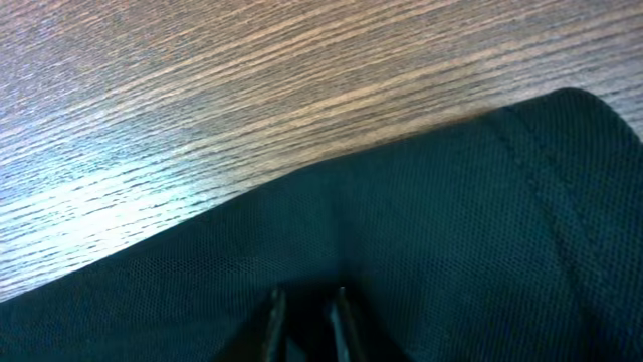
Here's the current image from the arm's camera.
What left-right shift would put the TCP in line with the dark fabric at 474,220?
Probably 3.9 centimetres right.

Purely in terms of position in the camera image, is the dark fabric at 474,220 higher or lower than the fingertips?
The dark fabric at 474,220 is higher in the camera image.

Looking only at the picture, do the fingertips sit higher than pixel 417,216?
No.

